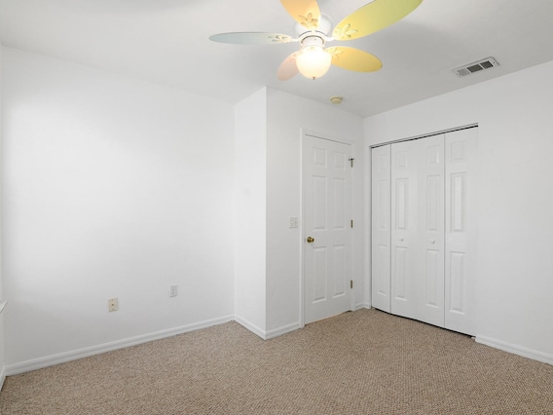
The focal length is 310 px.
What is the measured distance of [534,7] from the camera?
1767 millimetres

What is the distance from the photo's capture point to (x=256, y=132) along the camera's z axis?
10.2 ft

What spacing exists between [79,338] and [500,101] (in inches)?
163

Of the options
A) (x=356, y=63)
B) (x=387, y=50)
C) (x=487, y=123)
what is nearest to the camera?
(x=356, y=63)

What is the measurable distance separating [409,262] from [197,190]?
8.07 feet

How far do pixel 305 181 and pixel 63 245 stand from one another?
7.26ft

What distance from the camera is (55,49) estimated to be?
7.78ft

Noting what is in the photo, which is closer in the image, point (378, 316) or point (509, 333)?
point (509, 333)

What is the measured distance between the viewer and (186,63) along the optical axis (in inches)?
100

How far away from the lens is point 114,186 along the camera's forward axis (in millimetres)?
2758

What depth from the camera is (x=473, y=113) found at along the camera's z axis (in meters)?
2.86

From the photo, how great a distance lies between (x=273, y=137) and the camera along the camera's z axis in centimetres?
303

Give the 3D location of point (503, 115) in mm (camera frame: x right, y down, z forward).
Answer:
(2007, -812, 2663)

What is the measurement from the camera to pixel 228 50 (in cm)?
231

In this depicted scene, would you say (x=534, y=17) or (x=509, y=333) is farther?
(x=509, y=333)

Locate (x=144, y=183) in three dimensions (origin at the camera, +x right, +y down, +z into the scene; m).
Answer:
(-1.22, -0.22, 2.91)

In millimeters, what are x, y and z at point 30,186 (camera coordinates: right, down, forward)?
(-1883, -161, 2421)

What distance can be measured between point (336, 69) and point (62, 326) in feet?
10.1

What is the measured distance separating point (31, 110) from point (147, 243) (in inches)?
53.6

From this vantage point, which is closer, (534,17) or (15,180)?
(534,17)

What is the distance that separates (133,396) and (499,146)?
11.4 ft

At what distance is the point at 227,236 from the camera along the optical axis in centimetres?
341

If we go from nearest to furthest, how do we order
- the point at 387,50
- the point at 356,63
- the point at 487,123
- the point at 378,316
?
the point at 356,63
the point at 387,50
the point at 487,123
the point at 378,316
